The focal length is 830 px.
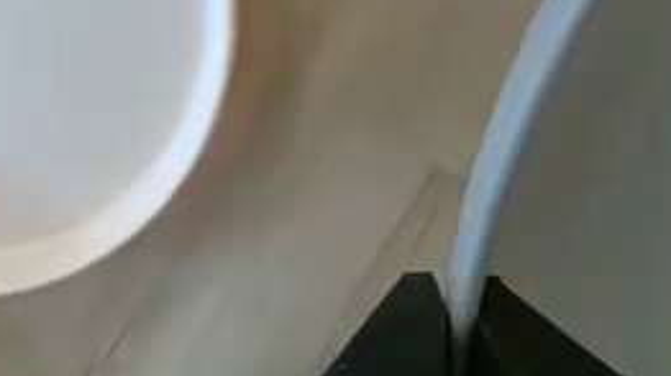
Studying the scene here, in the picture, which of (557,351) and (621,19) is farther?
(621,19)

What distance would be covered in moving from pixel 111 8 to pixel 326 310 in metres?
0.125

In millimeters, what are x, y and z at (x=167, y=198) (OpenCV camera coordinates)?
(-53, 3, 267)

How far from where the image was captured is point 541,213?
112mm

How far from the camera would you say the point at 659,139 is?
0.115m

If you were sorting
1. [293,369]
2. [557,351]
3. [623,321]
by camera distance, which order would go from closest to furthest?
1. [557,351]
2. [623,321]
3. [293,369]

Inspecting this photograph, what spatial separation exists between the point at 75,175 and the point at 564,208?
0.689 feet

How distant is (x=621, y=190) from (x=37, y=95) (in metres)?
0.218

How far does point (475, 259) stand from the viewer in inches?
3.74

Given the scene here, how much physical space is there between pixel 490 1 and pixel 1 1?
0.160 metres

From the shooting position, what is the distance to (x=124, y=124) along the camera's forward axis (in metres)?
0.282

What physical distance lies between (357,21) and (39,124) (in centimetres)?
11.2

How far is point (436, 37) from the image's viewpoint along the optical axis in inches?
10.69

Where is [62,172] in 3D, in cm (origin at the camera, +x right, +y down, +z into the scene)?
(-9.2, -0.5, 28.6)

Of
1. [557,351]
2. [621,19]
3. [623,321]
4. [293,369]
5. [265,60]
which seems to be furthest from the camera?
[293,369]

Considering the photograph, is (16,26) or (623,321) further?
(16,26)

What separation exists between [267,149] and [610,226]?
17.6 centimetres

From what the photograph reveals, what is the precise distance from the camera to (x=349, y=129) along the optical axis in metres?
0.279

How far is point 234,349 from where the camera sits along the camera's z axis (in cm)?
29.8

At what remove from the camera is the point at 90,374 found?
11.90 inches

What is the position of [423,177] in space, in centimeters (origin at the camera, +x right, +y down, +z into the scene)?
(3.0, -0.4, 28.2)

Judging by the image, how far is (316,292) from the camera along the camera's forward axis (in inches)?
11.51
